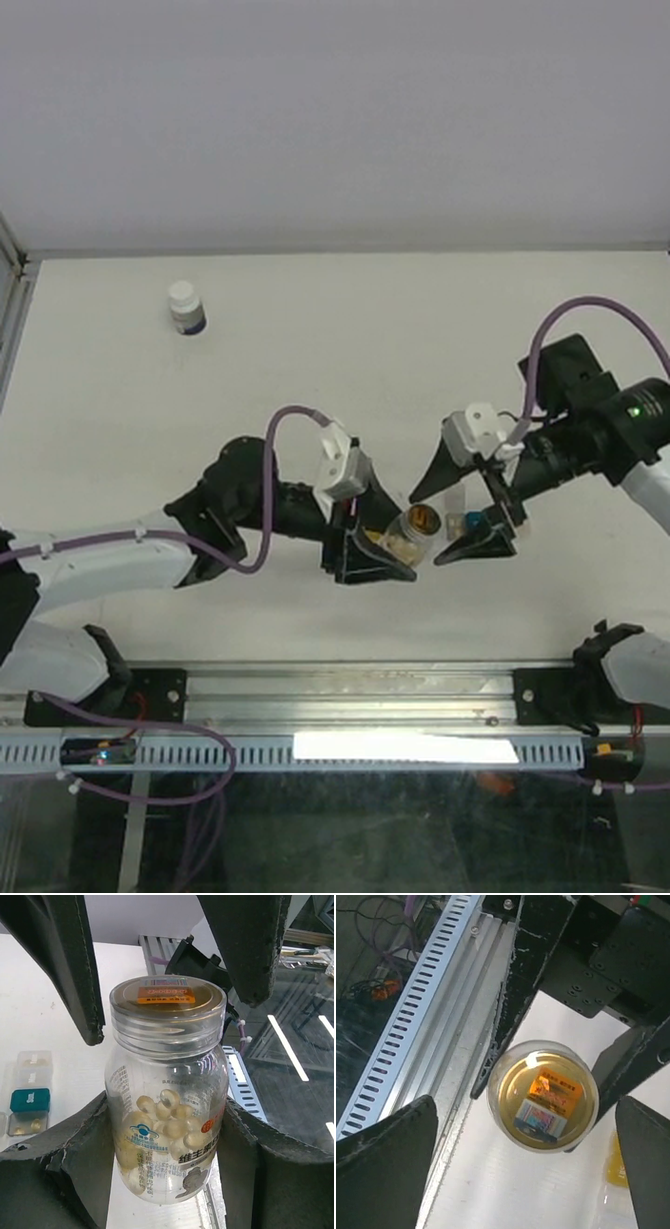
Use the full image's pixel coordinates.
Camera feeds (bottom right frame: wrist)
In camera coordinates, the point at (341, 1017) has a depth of 450 millimetres.
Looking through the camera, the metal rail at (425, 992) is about 454 millimetres away.
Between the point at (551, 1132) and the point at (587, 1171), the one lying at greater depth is the point at (587, 1171).
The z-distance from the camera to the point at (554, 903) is 136 millimetres.
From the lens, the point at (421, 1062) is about 424 millimetres away.
